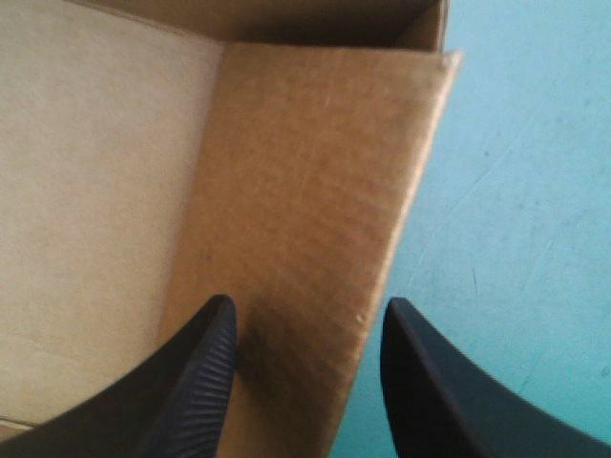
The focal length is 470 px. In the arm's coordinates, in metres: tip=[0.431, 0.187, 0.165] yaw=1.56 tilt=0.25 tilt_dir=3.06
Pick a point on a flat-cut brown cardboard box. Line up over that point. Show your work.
Flat-cut brown cardboard box: at (130, 221)
Going straight down, the gripper lands at: (309, 330)
Error right in the picture ~ -0.070 m
Error up in the picture ~ 0.016 m
Picture right, in the arm's axes = (cos(yaw), sin(yaw)) = (cos(1.56), sin(1.56)) = (0.011, 1.000)
Picture up, in the arm's axes = (-sin(yaw), cos(yaw)) = (-1.000, 0.011)
Move = error right * picture right + error up * picture up = -0.070 * (0.011, 1.000) + 0.016 * (-1.000, 0.011) = (-0.017, -0.070) m
Target = tip + move = (0.431, 0.187) + (-0.017, -0.070) = (0.414, 0.117) m
Length of the move = sqrt((-0.017)**2 + (-0.070)**2) = 0.072 m
Already lined up (within 0.02 m)? 0.072 >= 0.02, so no
